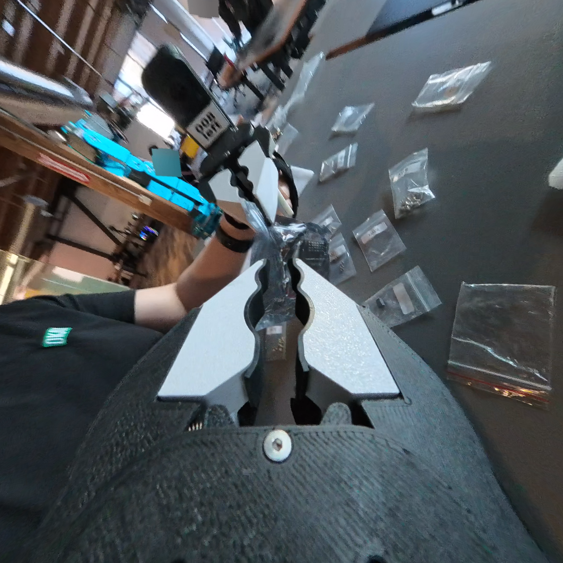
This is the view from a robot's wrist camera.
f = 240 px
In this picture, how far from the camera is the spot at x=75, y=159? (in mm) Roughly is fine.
2780mm
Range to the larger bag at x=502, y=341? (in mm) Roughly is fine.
157mm
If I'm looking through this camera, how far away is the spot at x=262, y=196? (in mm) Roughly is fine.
179mm
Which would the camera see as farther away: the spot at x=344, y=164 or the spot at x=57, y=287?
The spot at x=57, y=287
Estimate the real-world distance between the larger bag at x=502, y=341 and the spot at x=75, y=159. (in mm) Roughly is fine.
3956mm
